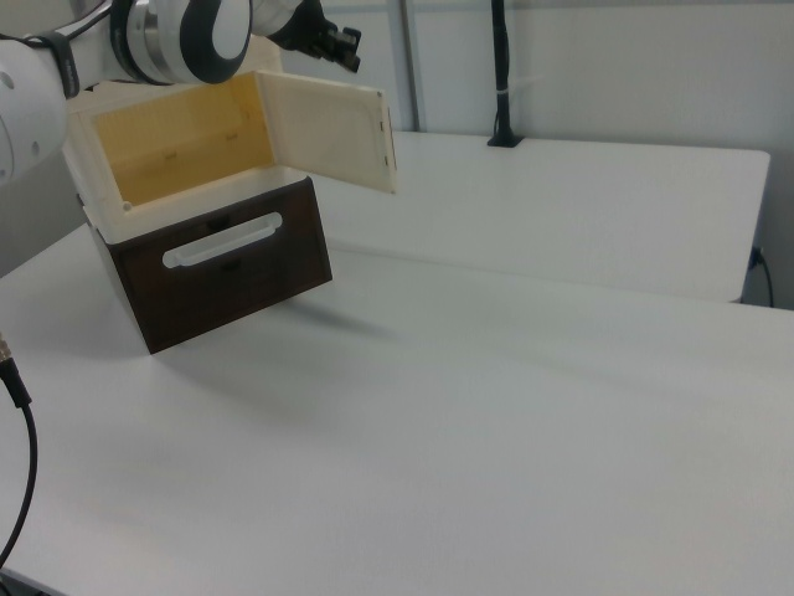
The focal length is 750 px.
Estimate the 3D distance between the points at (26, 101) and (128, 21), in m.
0.223
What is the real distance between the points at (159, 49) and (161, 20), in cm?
2.8
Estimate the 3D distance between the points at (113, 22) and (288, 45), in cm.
20.8
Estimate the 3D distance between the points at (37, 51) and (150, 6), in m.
0.168
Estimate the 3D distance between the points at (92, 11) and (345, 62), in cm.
33.0
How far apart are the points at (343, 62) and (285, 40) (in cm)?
12.5
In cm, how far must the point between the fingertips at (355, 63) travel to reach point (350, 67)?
2.0
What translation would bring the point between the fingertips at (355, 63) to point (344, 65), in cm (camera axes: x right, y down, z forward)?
-1.4, 0.8, -2.1
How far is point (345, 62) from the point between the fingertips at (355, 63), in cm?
3.1
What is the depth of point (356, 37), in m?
0.930
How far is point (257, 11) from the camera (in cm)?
82.7
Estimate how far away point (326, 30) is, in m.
0.916
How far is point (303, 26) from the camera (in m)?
0.887
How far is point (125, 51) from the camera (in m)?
0.782
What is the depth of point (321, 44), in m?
0.942
